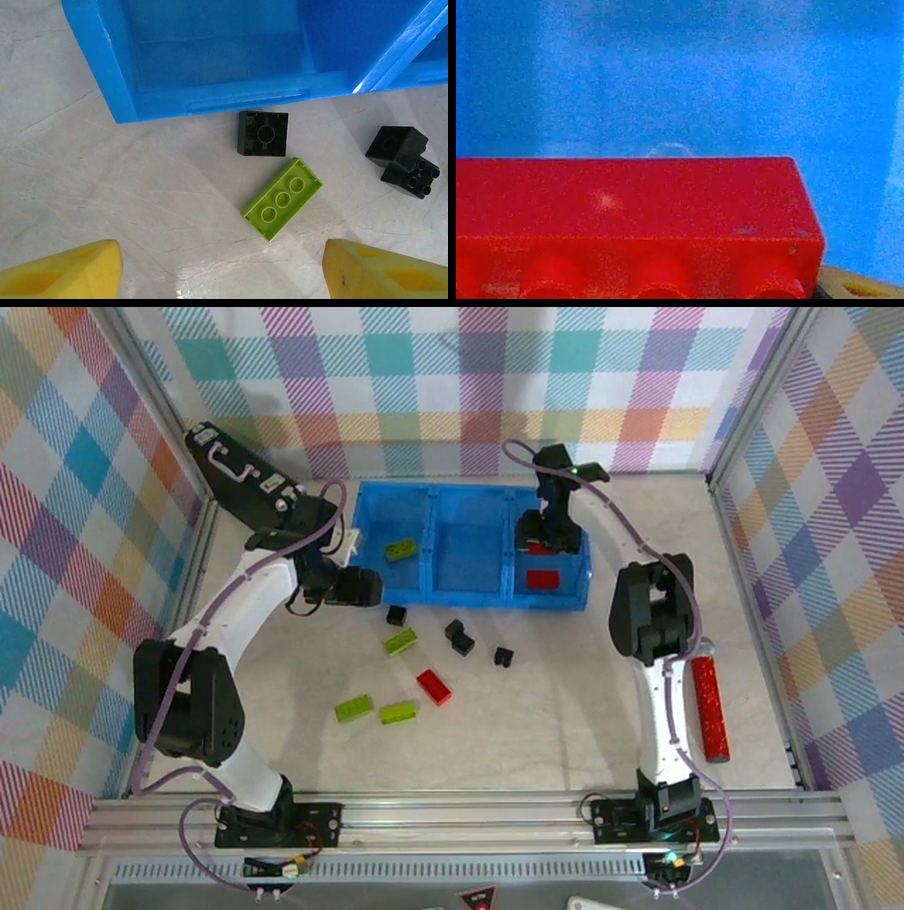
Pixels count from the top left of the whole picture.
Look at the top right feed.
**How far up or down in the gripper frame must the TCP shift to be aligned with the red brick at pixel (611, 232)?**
0.023 m up

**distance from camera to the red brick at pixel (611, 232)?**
0.074 m

